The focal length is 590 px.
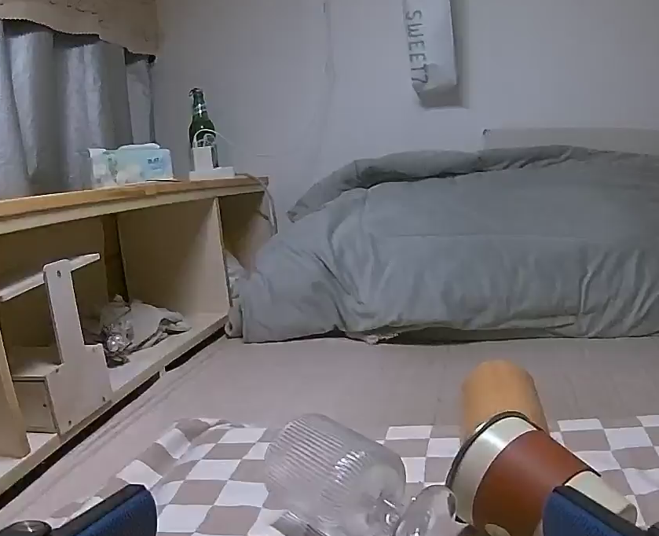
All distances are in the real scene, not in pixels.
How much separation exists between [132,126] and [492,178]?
3.077 ft

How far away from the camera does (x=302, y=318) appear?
110.1cm

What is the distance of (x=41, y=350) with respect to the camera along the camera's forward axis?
2.312ft

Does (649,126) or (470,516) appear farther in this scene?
(649,126)

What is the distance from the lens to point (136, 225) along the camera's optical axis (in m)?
1.247

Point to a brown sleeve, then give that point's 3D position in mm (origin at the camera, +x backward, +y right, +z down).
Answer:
[525,484], at (-308, 113, 123)

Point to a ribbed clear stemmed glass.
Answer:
(340, 480)

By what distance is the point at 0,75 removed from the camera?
3.158 ft

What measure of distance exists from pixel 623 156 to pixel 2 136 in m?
1.366

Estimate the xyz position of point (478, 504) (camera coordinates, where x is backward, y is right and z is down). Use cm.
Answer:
(-32.4, 9.0, 14.0)

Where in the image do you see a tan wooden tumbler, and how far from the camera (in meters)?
[501, 394], 0.427 meters

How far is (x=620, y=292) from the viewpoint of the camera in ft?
3.299

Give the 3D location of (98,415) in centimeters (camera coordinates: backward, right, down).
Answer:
(-73.0, -31.4, 19.1)

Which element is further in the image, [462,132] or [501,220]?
[462,132]

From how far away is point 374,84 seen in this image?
4.767ft

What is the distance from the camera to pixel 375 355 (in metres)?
1.015

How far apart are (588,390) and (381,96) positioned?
3.113 feet

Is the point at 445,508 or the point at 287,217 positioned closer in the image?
the point at 445,508

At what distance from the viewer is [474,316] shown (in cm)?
104.2

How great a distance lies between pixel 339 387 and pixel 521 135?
0.869 meters
